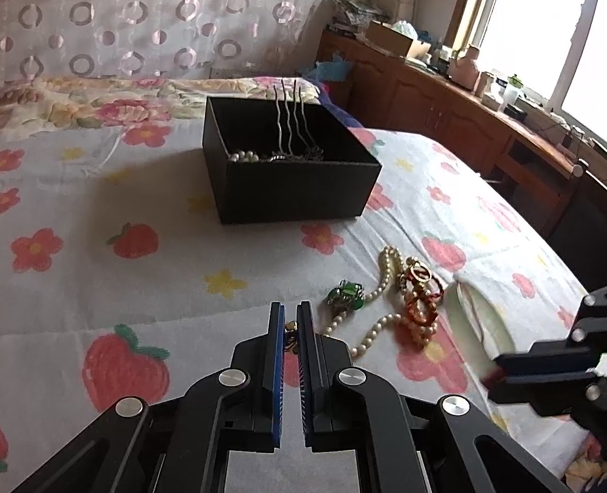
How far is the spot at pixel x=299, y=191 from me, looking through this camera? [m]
0.247 metres.
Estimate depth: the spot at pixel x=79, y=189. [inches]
9.1 inches.
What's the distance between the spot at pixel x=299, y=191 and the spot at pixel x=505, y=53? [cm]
202.4 centimetres.
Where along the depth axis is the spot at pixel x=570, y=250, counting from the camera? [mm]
664 millimetres.
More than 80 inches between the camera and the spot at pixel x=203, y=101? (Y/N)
N.
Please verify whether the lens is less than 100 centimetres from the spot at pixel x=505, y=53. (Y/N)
N.
